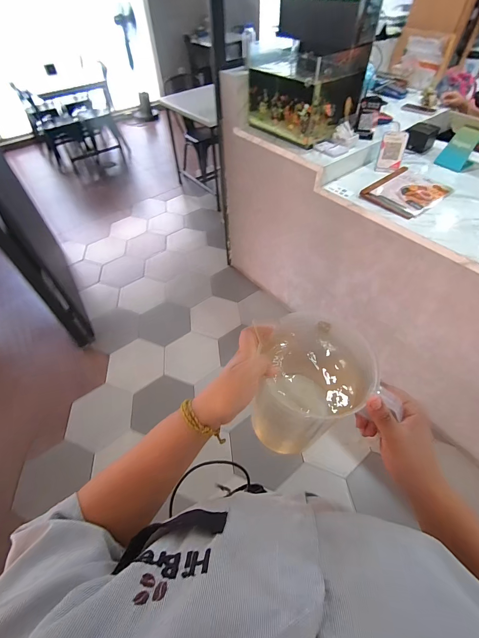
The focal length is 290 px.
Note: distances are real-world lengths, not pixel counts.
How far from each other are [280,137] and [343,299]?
2.764ft

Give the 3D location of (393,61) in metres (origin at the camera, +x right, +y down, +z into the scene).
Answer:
(1.013, -1.696, 1.928)

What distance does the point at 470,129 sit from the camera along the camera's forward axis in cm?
125.7

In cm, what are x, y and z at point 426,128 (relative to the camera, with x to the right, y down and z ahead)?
(87.0, -88.3, 135.7)

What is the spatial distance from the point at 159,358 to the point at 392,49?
248.9 centimetres

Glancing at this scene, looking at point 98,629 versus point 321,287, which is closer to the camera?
point 98,629

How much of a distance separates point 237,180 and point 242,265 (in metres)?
0.570

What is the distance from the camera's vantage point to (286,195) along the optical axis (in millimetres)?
1528

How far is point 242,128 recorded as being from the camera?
4.953 ft

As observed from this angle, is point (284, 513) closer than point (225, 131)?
Yes

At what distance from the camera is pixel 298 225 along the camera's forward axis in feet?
5.159

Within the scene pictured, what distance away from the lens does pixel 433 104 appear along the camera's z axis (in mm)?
1610

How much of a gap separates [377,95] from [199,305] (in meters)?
1.663

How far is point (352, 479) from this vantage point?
1.328 m

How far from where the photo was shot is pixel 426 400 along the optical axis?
1405 mm

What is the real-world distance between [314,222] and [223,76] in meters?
0.895

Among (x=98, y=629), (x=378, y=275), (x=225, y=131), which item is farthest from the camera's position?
(x=225, y=131)

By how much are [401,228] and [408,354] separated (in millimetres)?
617

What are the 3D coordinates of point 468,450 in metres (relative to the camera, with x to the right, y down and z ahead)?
(1.055, 0.603, 1.345)

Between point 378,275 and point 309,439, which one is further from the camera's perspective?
point 378,275

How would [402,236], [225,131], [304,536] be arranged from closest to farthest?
[304,536], [402,236], [225,131]

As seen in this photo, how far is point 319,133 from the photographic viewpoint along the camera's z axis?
4.291 feet

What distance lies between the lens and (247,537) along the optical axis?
251 millimetres
